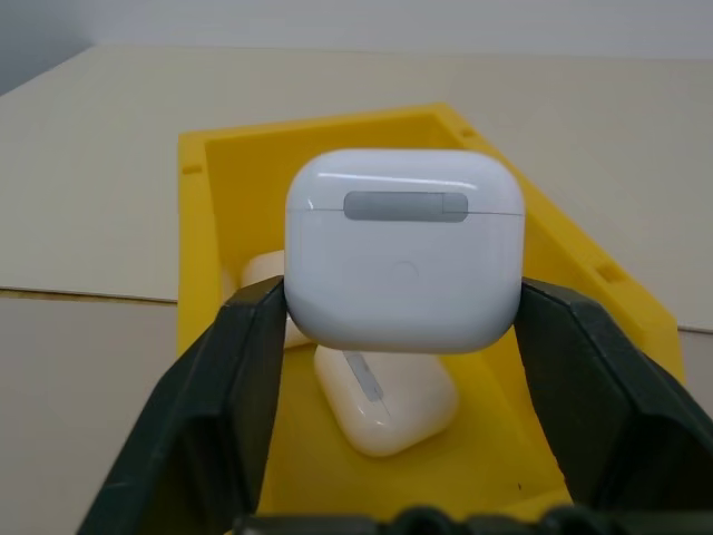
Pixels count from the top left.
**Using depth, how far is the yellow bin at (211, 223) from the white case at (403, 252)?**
~7.8 centimetres.

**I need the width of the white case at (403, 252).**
~5.0 centimetres.

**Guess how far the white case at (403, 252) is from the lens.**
~9.0 centimetres.

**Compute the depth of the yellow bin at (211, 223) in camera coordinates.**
~14.2 centimetres.

